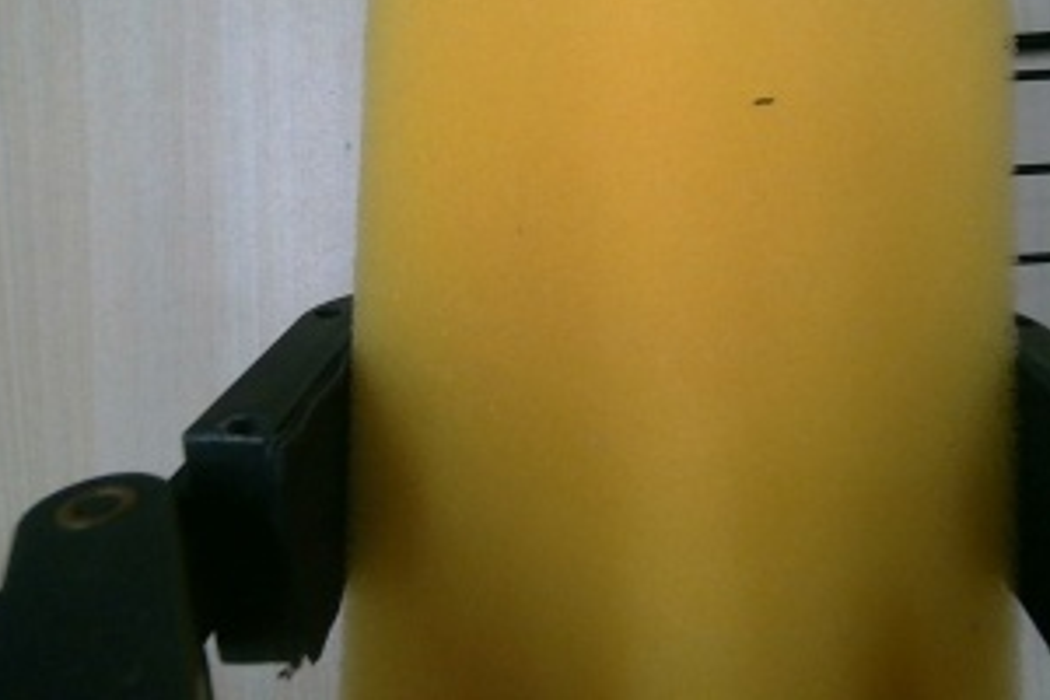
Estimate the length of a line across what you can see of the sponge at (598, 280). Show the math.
Actual span ≈ 6.8 cm
Endpoints: (358, 280), (1006, 280)
Span in pixels = 1006 - 358 = 648 px
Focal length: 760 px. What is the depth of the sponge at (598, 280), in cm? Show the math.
Depth = focal length · actual span / span in pixels = 760 · 6.8 / 648 = 8.0 cm
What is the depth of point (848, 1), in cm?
7.6
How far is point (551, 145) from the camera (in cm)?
7.6
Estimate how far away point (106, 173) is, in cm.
18.2
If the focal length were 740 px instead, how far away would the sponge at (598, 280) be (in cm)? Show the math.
Depth = focal length · actual span / span in pixels = 740 · 6.8 / 648 = 7.8 cm
